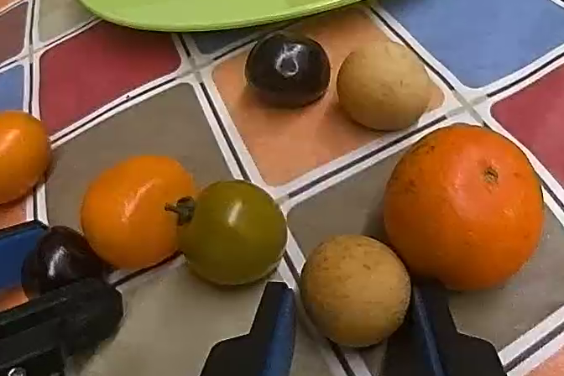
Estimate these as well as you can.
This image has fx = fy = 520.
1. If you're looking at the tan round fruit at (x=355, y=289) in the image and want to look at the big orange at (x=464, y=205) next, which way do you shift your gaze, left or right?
Right.
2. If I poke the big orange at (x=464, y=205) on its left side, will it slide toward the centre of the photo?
No.
